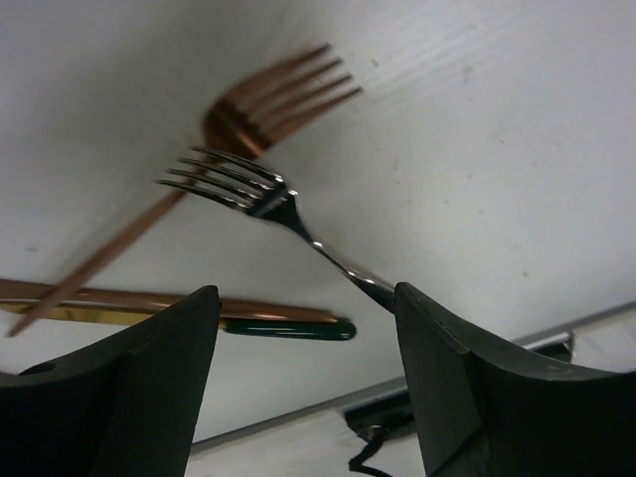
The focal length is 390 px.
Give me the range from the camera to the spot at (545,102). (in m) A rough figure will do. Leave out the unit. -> 0.16
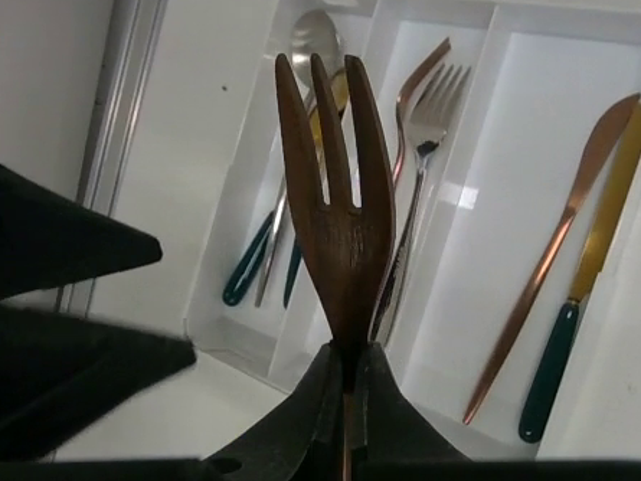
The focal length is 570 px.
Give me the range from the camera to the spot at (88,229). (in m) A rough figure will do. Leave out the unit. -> 0.26
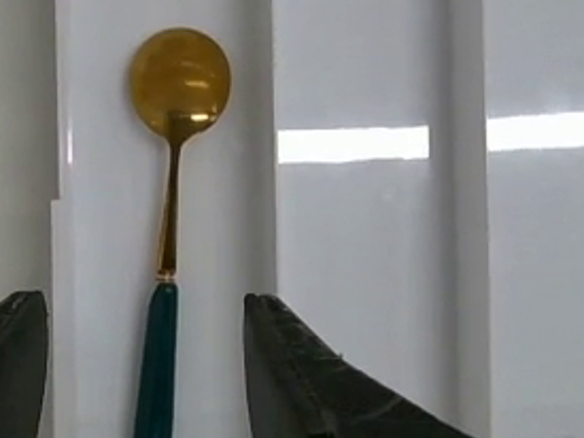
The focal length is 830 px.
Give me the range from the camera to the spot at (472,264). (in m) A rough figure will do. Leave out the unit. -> 0.35
